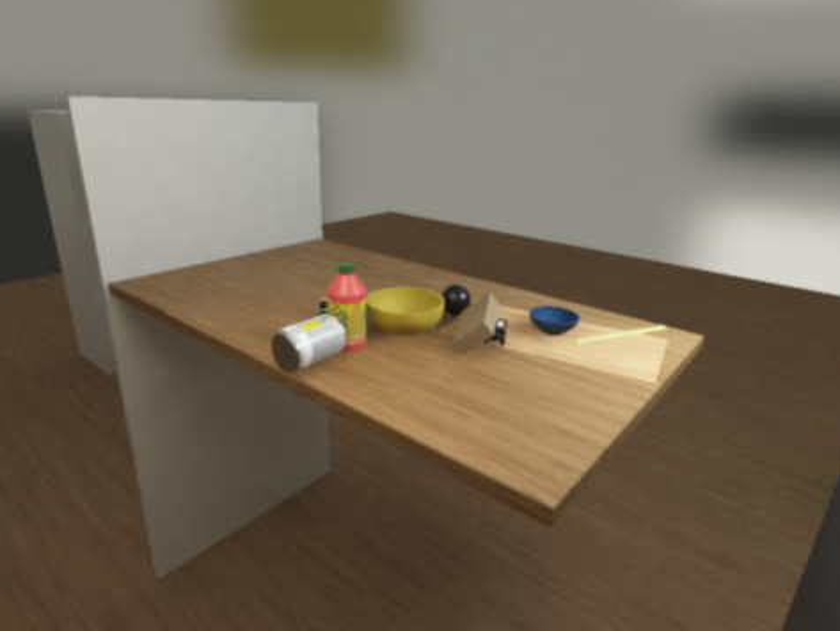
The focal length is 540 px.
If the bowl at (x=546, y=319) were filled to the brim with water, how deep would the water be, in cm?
3.3
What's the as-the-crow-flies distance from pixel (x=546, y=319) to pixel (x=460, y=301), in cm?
18.0
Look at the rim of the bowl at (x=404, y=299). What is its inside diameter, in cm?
15.2
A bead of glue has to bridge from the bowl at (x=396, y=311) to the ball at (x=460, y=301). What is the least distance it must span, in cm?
2.5
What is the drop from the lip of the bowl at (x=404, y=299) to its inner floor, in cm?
5.3
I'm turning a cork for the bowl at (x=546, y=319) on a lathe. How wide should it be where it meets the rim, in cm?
8.9
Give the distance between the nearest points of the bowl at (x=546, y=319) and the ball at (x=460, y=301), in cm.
12.9
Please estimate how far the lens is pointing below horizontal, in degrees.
21
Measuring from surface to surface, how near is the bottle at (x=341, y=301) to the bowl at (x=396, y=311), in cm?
2.6
